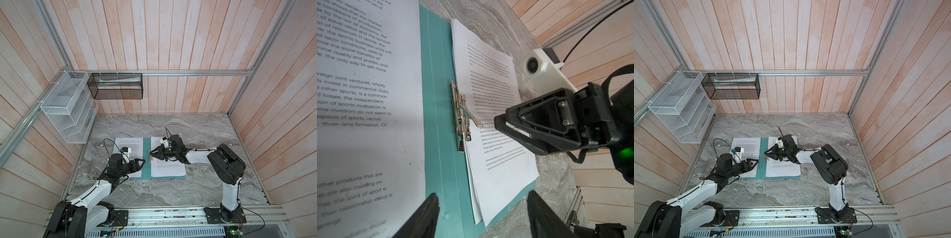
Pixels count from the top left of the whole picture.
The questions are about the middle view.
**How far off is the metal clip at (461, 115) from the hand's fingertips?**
123 mm from the fingertips.

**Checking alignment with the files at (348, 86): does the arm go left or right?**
Left.

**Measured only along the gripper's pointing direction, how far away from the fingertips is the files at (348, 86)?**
Still 59 mm.

